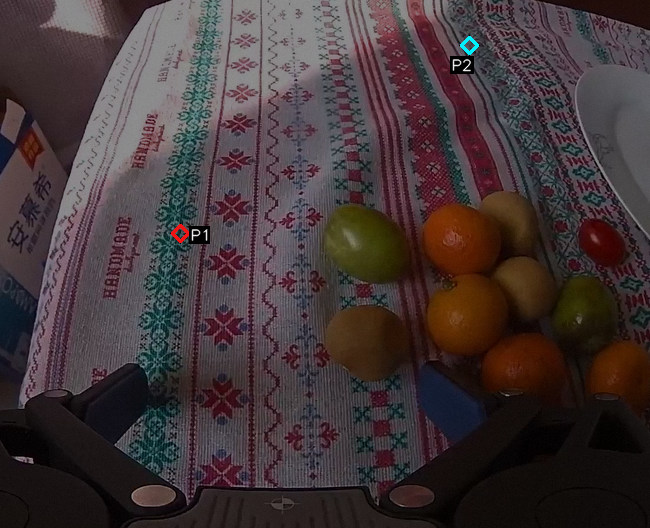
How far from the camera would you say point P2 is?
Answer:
Approx. 0.271 metres
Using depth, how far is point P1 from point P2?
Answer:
Approx. 0.233 metres
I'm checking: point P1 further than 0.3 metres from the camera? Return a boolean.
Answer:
False
